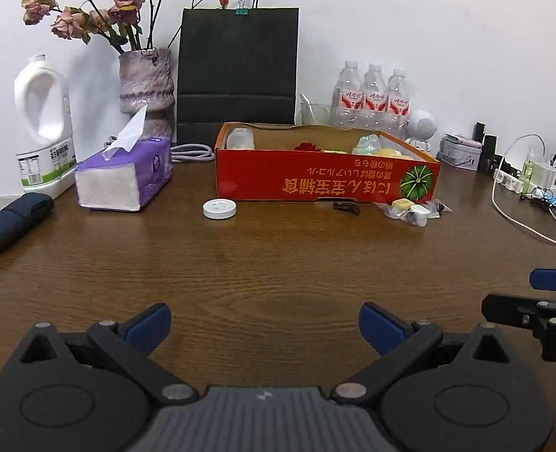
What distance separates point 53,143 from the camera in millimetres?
350

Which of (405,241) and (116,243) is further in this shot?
(405,241)

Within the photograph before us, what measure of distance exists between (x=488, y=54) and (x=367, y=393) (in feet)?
3.179

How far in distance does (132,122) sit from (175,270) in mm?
246

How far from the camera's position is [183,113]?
572mm

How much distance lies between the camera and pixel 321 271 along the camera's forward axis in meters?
0.265

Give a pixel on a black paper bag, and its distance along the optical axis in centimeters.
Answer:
(237, 73), 54.9 centimeters

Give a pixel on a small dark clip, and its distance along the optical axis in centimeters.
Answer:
(346, 208), 38.0 centimeters

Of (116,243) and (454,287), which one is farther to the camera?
(116,243)

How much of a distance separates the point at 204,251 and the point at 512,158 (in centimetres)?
99.9

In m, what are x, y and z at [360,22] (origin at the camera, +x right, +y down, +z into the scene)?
(0.208, -0.499, 0.585)

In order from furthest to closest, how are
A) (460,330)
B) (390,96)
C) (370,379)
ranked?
(390,96)
(460,330)
(370,379)

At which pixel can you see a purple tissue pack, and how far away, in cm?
(124, 176), 32.2 cm

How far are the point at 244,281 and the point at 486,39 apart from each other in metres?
0.928

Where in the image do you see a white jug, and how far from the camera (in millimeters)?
[45,132], 348 millimeters

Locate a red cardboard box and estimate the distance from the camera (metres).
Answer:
(307, 180), 0.380 metres

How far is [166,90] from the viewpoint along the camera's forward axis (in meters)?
0.574

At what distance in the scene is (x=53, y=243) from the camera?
0.894 ft

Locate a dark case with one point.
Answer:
(9, 224)

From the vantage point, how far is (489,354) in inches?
2.61

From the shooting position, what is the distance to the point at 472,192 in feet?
1.681

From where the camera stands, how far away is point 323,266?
0.893 feet

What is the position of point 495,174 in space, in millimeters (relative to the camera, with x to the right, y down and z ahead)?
(585, -140, 633)
